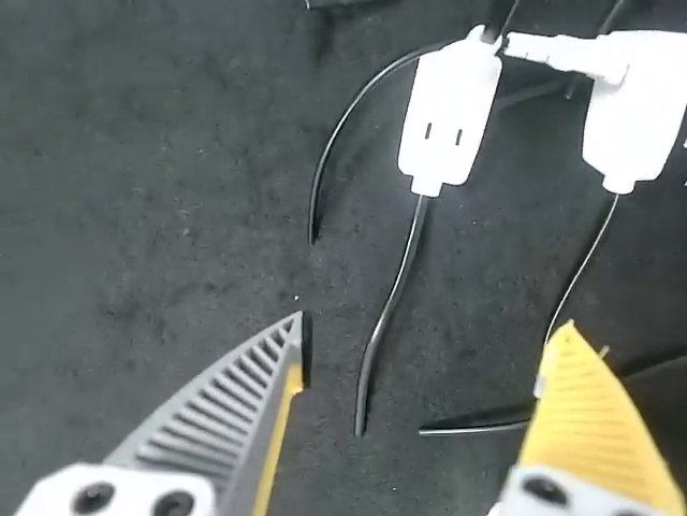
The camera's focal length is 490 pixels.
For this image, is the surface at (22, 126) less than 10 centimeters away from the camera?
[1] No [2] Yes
1
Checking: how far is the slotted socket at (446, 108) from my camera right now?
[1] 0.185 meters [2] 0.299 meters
1
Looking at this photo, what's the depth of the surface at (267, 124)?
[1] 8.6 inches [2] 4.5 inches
1
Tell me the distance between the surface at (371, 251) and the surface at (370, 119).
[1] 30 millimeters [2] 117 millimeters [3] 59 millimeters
3
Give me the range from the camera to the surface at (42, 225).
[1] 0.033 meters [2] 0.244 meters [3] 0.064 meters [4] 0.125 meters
2
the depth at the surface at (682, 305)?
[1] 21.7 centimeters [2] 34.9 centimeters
1
